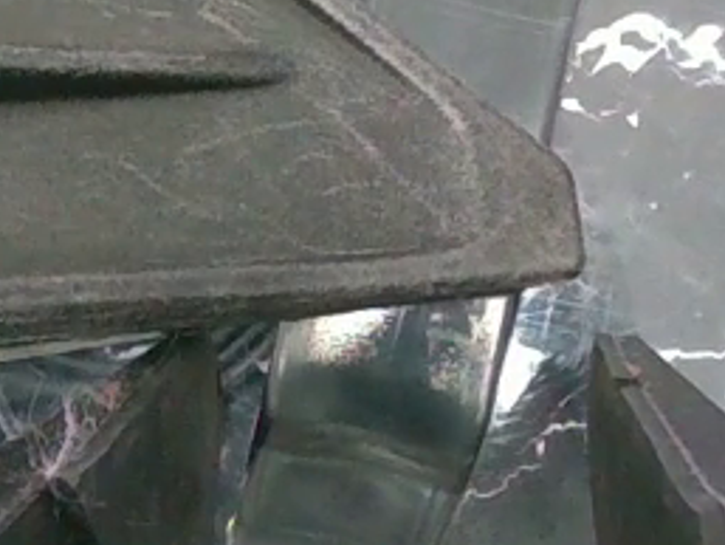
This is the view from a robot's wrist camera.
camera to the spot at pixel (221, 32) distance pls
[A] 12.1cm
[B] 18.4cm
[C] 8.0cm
A
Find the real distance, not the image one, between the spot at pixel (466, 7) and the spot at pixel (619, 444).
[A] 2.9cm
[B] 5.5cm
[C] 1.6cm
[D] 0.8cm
B
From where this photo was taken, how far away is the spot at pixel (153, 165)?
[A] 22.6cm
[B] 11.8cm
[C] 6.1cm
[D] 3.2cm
B
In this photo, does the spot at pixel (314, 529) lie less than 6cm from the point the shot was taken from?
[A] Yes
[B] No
B
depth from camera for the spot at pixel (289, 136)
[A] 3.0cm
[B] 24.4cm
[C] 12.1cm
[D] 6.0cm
C
